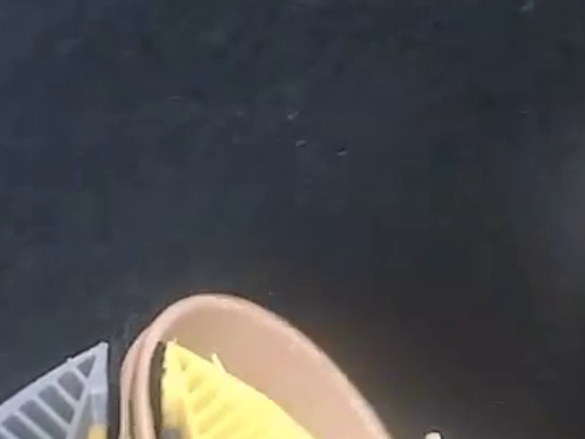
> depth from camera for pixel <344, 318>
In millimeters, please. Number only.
184
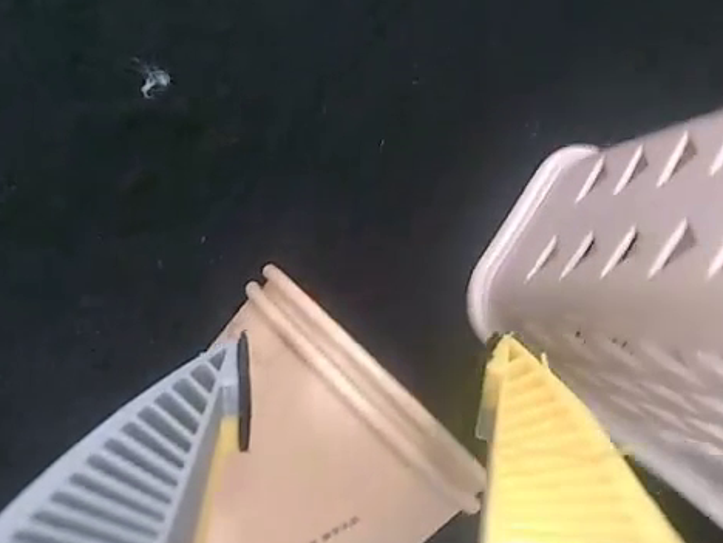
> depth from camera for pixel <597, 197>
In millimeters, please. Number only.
183
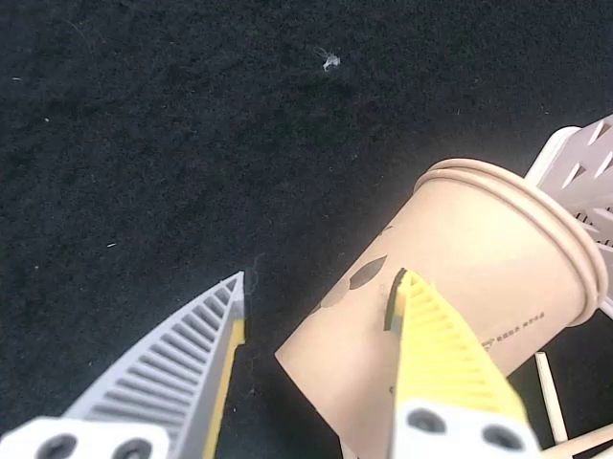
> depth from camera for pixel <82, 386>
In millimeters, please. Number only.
158
